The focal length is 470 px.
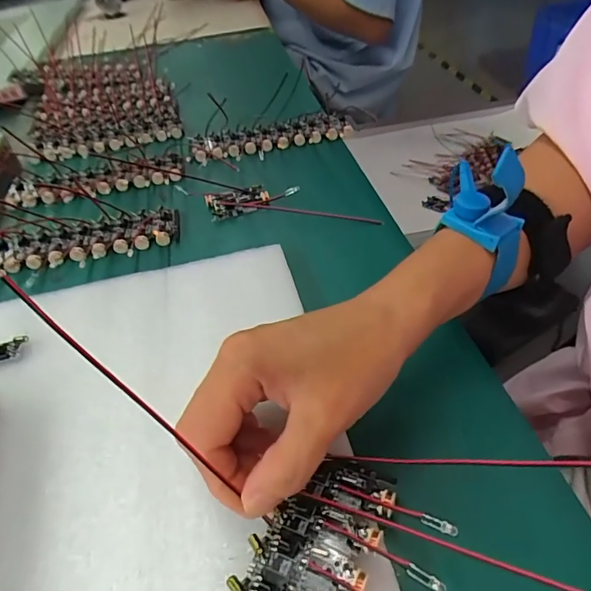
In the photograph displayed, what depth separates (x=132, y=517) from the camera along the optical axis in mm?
199

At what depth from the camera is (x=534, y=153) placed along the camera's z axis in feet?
0.901

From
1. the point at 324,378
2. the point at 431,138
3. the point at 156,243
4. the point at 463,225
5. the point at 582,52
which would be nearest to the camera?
the point at 324,378

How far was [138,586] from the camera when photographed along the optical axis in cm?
18.0

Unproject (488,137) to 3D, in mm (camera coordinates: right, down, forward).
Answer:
(385, -314, 937)

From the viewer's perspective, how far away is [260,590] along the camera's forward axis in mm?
172

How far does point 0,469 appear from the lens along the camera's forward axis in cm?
22.1

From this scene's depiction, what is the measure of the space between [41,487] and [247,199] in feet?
0.806

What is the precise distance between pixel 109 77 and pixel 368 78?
536 millimetres

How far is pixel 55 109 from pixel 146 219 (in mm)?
298

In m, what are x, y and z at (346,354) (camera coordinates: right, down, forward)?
(0.019, 0.022, 0.176)

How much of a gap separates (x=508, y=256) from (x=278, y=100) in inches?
32.06

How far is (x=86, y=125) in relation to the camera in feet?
1.747

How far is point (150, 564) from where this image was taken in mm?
185

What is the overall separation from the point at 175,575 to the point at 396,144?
89.0 centimetres

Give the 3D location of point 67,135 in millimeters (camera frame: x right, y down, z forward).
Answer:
(-251, -175, 517)

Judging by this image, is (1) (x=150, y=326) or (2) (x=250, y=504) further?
(1) (x=150, y=326)

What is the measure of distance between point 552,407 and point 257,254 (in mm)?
231

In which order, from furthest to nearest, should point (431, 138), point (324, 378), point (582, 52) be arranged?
point (431, 138)
point (582, 52)
point (324, 378)

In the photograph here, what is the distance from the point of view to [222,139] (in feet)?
1.532

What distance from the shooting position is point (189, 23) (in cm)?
103.2

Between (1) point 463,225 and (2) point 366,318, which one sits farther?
(1) point 463,225
